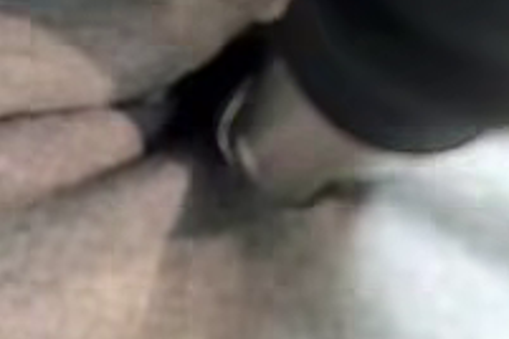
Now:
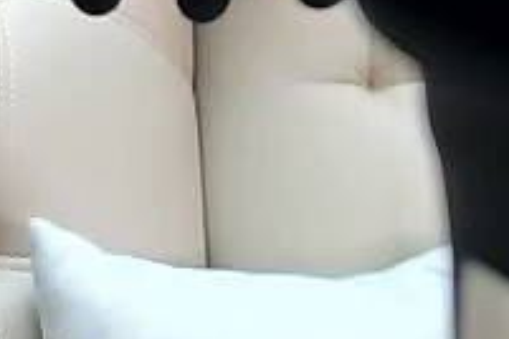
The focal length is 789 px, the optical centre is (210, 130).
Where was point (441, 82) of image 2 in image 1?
on the gripper
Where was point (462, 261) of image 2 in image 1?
on the gripper
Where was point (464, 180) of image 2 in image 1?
on the gripper
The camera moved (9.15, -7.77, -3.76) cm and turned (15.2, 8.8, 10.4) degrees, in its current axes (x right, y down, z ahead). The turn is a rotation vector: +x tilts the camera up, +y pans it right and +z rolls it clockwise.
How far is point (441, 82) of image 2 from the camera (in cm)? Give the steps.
Match in image 1: it moves with the camera, so can't triangulate
Depth by eye ≈ 7.1 cm
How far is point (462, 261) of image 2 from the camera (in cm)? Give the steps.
Match in image 1: it moves with the camera, so can't triangulate
Depth by eye ≈ 9.0 cm
